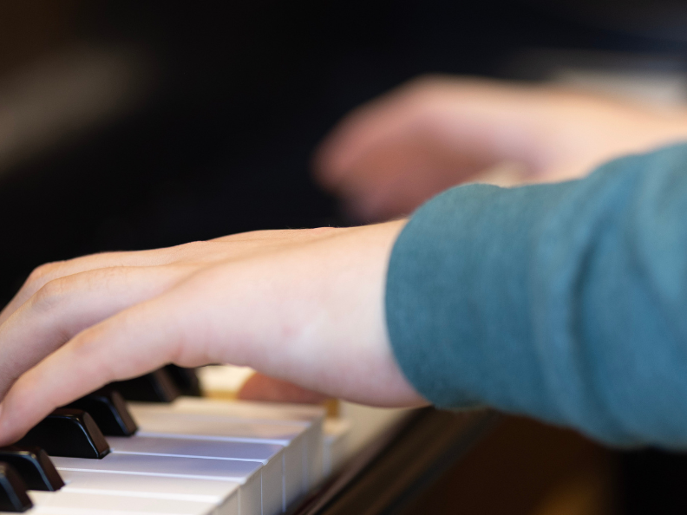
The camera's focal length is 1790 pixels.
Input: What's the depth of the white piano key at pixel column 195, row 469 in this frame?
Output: 44.3 centimetres
